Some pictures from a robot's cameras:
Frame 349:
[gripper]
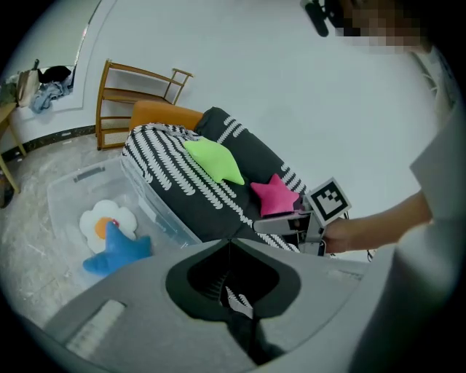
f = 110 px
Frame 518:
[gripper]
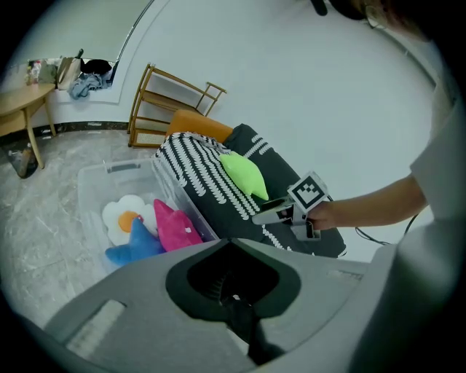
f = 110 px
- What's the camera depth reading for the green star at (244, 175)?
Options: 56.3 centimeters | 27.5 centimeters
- 56.3 centimeters
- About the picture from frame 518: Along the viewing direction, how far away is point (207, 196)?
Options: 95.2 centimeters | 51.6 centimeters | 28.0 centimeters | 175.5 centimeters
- 51.6 centimeters
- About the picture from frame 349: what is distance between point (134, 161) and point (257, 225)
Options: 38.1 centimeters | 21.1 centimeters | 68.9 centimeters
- 68.9 centimeters
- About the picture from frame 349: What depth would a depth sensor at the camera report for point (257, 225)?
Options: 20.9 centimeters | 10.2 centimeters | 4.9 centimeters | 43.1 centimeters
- 20.9 centimeters
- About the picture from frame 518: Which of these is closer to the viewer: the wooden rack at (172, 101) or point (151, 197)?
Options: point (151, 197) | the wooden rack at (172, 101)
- point (151, 197)
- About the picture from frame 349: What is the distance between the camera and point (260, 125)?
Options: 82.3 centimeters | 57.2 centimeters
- 82.3 centimeters
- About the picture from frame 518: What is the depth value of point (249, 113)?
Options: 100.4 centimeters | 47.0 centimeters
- 100.4 centimeters
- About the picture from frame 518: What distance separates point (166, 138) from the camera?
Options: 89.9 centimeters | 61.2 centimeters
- 61.2 centimeters
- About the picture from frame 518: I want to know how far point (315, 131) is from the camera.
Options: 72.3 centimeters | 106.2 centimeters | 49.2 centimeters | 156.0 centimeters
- 72.3 centimeters
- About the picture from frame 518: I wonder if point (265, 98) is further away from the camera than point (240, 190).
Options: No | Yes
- Yes
